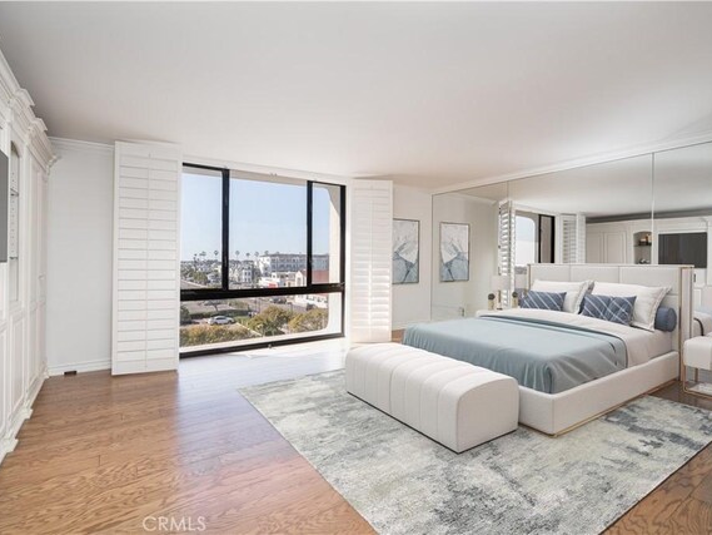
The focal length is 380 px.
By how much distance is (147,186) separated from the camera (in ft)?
13.3

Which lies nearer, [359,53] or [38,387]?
[359,53]

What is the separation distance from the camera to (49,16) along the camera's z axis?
6.53ft

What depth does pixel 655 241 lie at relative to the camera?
4.16 metres

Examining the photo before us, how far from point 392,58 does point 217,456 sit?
2.74m

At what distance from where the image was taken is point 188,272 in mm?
4669

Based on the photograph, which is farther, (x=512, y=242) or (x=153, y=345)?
(x=512, y=242)

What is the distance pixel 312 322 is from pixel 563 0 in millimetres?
4743

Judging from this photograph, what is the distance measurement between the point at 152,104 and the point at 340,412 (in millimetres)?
2952

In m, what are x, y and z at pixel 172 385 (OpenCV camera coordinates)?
(-1.82, 1.16, 3.71)

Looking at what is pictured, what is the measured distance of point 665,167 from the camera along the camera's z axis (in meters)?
4.06

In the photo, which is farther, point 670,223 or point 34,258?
point 670,223

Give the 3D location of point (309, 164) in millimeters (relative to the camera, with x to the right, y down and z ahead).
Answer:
(-615, -1351, 5003)

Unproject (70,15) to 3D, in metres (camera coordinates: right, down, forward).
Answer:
(-1.51, -1.33, 1.97)

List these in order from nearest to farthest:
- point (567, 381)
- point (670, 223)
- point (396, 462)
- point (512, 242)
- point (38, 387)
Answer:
point (396, 462)
point (567, 381)
point (38, 387)
point (670, 223)
point (512, 242)

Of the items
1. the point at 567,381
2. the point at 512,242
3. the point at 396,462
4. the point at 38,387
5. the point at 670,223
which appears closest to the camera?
the point at 396,462

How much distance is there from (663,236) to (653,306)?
81cm

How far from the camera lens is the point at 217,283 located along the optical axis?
15.9 ft

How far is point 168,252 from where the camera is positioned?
13.7ft

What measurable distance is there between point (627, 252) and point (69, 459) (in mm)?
5421

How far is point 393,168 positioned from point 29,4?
13.0 ft

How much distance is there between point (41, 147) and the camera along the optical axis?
10.7 ft

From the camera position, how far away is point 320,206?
18.8 ft
